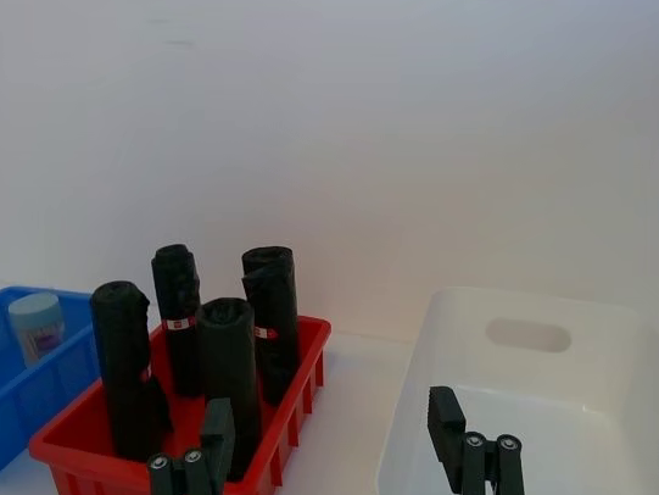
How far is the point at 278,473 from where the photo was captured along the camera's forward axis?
0.384 meters

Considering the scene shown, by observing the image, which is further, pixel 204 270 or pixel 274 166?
pixel 204 270

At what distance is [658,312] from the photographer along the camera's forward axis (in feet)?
1.675

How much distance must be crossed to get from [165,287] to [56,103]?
34.6 centimetres

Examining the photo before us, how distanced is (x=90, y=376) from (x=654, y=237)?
0.603 metres

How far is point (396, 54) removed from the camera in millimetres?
490

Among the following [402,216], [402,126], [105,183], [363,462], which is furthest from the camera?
[105,183]

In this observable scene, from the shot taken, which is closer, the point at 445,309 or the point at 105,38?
the point at 445,309

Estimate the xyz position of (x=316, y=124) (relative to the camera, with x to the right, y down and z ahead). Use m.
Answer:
(-0.015, -0.137, 0.539)

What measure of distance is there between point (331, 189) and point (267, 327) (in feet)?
0.632

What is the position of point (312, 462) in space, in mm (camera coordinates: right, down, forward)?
(-15, 191, 419)

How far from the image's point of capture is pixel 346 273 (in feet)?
1.958

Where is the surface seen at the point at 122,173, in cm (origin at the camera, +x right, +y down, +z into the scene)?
(-27.5, -9.8, 63.2)

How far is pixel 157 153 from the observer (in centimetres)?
60.6

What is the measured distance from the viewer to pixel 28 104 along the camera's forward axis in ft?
2.068

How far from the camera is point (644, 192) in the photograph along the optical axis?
473 mm

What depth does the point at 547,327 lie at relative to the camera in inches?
18.49

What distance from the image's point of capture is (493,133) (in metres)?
0.492

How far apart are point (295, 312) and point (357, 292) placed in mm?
159

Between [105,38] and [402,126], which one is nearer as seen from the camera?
[402,126]

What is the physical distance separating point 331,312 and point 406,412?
0.923 feet

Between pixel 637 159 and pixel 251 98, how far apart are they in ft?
1.321

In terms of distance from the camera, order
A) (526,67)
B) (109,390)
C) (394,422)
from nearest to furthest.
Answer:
(394,422), (109,390), (526,67)
